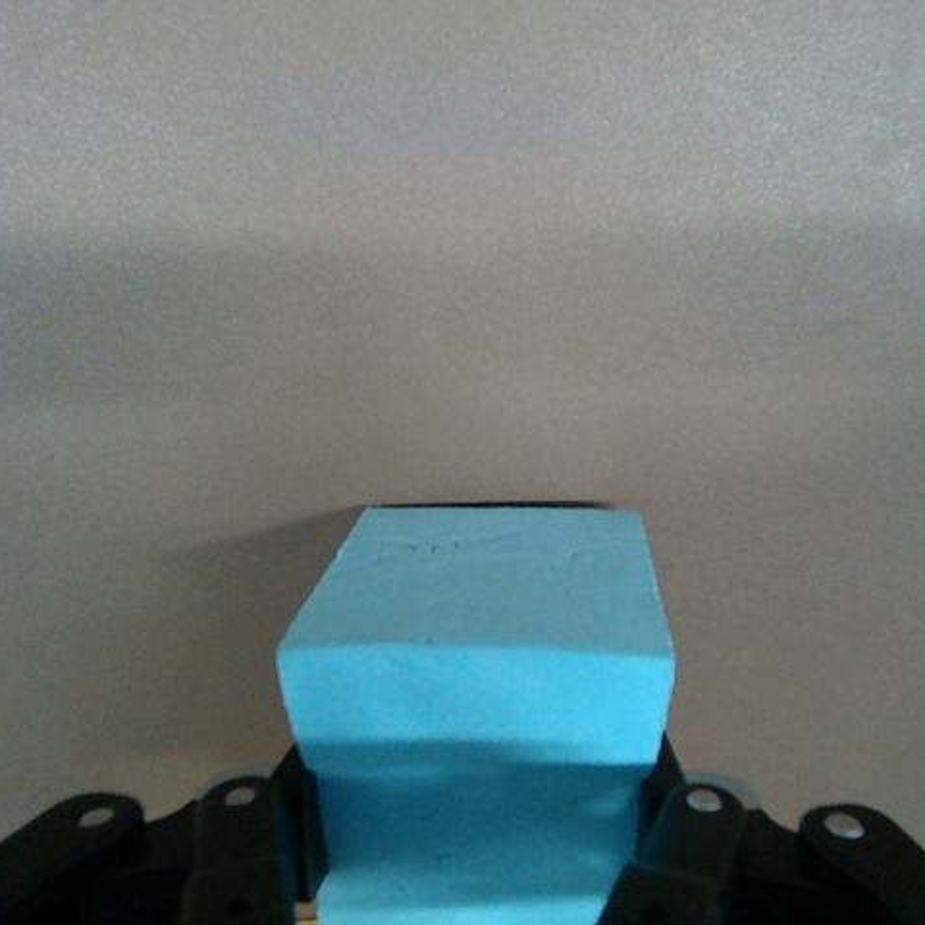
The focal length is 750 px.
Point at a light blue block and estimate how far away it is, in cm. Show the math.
Location: (478, 654)
Opposite edges: (290, 716), (665, 716)
Size in pixels = 665 − 290 = 375 px
Actual size ≈ 5.9 cm
Depth = focal length × actual size ÷ size in pixels = 750 × 5.9 ÷ 375 = 11.8 cm
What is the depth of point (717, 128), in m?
0.15
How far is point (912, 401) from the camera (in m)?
0.17
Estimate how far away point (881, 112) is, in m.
0.15
